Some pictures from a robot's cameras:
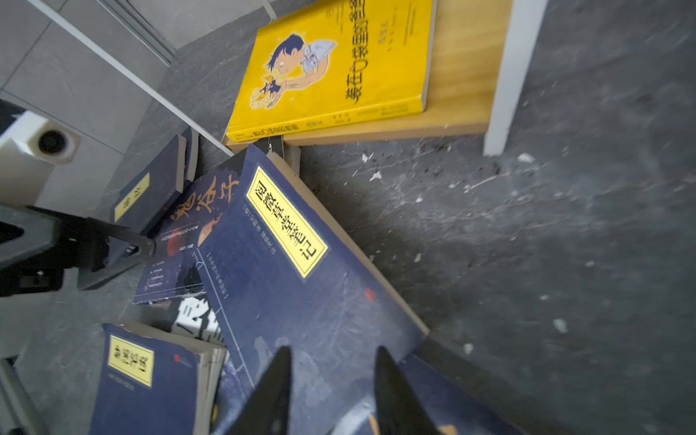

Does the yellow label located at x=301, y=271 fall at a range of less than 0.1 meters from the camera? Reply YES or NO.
NO
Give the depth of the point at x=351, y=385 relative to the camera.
0.148 meters
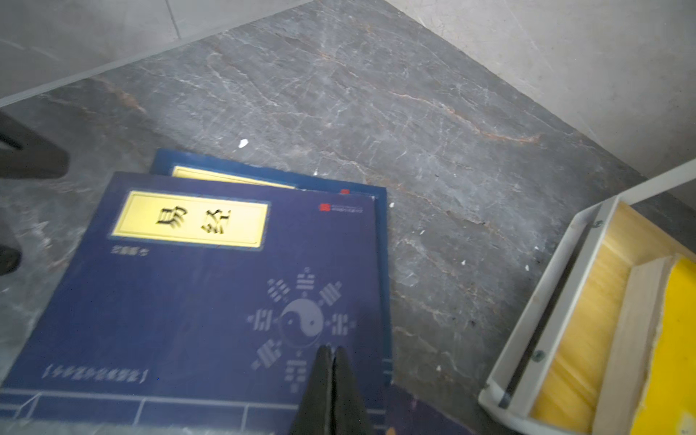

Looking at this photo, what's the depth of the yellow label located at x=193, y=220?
0.162 meters
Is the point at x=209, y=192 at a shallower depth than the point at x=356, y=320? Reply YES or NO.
NO
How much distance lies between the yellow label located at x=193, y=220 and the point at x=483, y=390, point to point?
0.220 meters
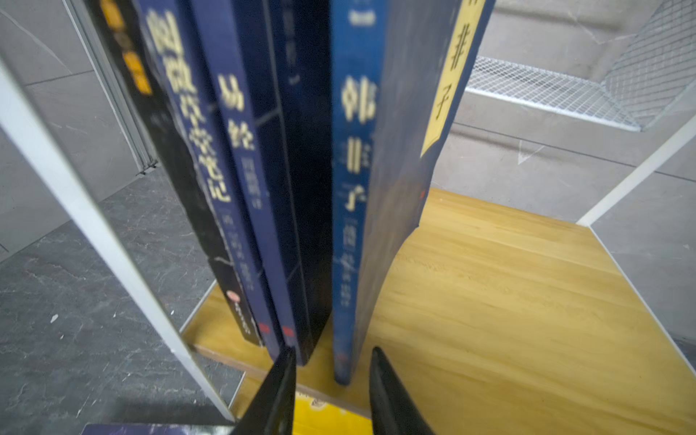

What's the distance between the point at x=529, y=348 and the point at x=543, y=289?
0.054 meters
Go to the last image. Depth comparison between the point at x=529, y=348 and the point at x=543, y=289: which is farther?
the point at x=543, y=289
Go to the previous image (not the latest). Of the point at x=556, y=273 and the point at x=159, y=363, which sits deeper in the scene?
the point at x=556, y=273
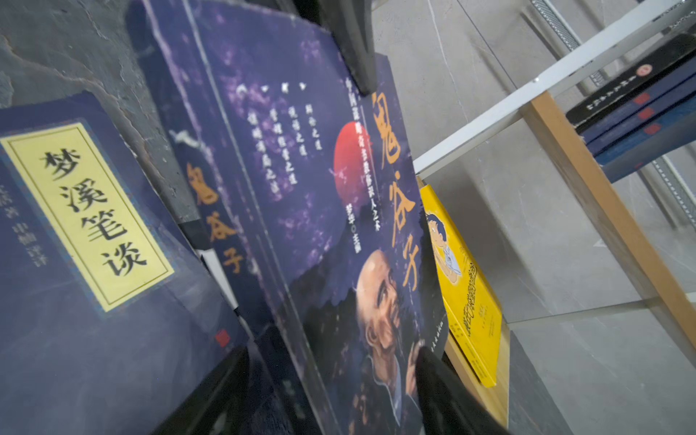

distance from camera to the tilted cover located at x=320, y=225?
0.071 meters
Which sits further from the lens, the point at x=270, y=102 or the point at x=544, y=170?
the point at x=544, y=170
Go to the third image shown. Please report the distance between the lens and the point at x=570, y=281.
0.187 meters
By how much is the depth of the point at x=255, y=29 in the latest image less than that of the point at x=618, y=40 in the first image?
0.117 meters
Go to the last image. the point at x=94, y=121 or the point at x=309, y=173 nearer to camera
the point at x=309, y=173
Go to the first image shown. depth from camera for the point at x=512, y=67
0.119 meters
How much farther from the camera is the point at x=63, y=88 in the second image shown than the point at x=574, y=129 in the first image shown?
0.050 meters
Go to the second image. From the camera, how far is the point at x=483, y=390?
0.162 meters
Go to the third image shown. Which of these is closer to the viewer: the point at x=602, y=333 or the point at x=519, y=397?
the point at x=519, y=397
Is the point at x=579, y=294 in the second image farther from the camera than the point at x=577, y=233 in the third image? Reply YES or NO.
NO
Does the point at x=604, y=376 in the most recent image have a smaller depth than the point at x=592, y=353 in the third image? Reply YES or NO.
NO
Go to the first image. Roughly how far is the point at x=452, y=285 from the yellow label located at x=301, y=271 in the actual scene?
0.107 meters
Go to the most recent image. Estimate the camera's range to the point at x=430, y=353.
0.087 meters
